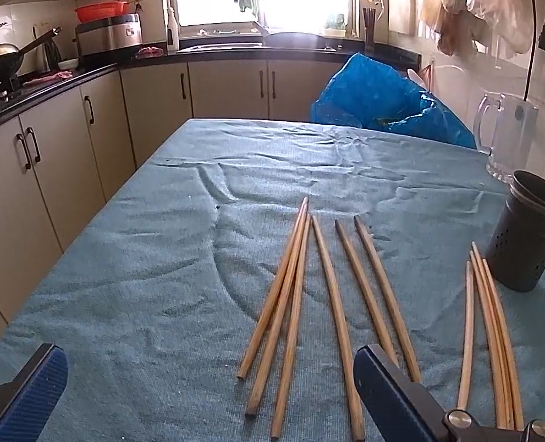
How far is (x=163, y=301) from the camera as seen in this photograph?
9.92 inches

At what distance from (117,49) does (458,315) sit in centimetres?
168.3

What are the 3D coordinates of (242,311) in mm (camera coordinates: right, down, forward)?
(-22, 69, 251)

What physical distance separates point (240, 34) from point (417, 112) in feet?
4.602

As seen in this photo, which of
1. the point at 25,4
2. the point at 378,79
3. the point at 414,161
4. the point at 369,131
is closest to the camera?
the point at 414,161

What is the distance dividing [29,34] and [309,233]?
1.961m

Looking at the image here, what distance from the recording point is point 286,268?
0.287 meters

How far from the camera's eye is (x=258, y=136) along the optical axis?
0.575m

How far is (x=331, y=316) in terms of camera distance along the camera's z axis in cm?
25.2

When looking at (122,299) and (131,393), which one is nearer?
(131,393)

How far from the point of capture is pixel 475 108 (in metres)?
0.918

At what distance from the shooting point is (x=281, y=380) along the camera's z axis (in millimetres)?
200

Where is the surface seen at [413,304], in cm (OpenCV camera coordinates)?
(12.3, 6.8, 26.7)

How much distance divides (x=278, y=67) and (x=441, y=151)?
1052 mm

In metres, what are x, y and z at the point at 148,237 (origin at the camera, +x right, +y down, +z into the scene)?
(-0.123, 0.016, 0.321)

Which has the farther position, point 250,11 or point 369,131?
point 250,11

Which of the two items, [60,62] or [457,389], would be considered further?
[60,62]

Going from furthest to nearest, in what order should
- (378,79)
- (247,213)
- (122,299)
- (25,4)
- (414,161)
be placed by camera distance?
(25,4) → (378,79) → (414,161) → (247,213) → (122,299)

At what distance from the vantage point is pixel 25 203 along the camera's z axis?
0.885 metres

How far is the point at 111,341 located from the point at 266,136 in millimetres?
445

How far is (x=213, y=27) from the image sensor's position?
1890 mm

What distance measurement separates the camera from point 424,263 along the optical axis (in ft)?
1.024

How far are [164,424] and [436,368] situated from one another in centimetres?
19.2
